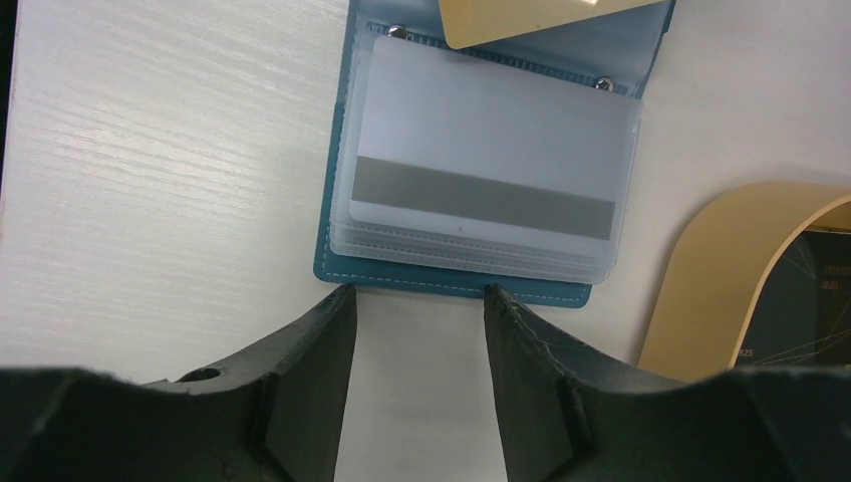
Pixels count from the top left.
Relative to where the hand is now, is the gold credit card at (492, 24) left or right?
[a] right
[b] left
a
Sideways, where's the wallet at (486, 131) compared to the fingertips?
[a] left: 2.0 cm
[b] right: 2.0 cm
b
From the fingertips, how far forward (along the gripper axis) is the gold credit card at (492, 24)?
[a] 2.5 cm
[b] 4.1 cm
b
